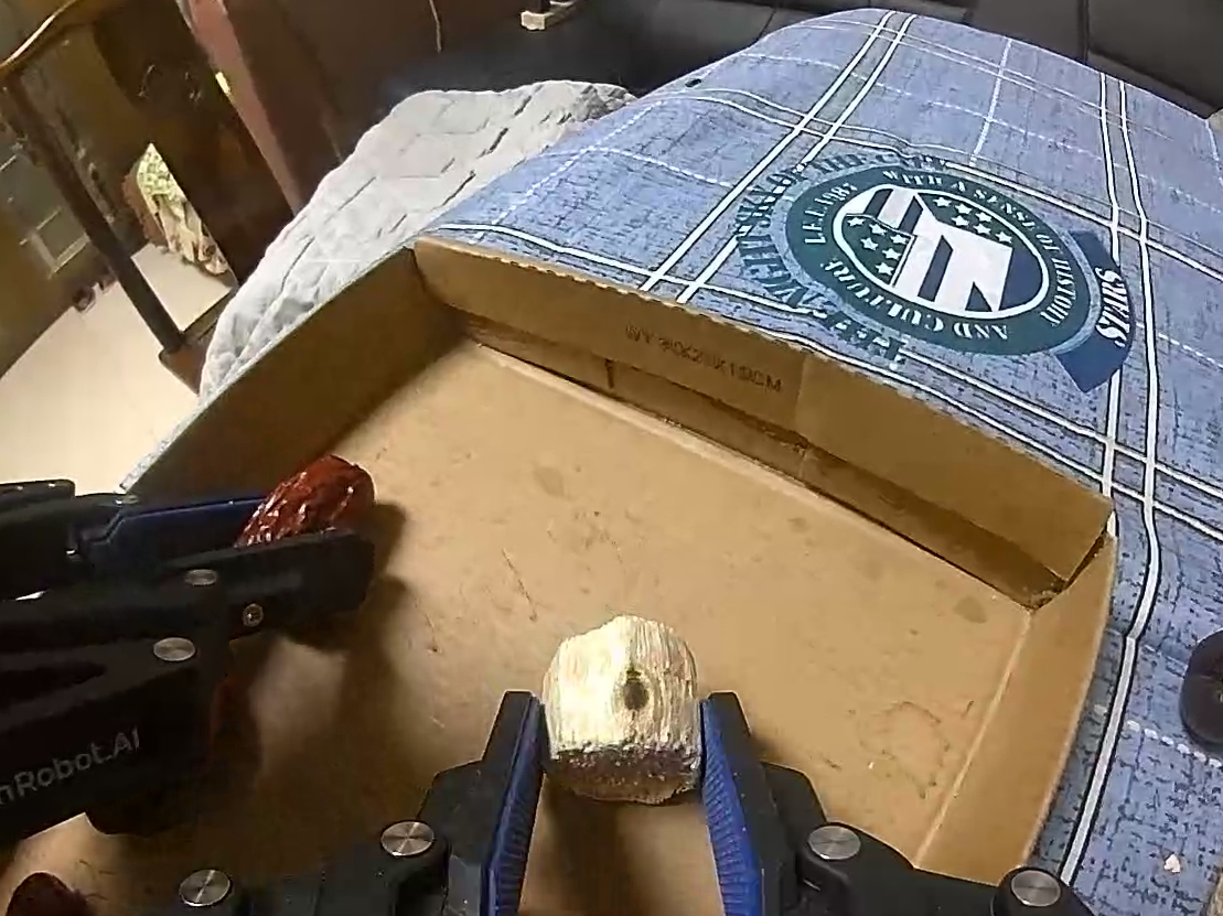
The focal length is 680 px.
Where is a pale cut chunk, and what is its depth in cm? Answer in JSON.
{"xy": [621, 723], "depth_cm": 10.3}
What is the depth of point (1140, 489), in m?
0.145
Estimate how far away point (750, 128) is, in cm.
26.5
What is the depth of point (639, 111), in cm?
28.0
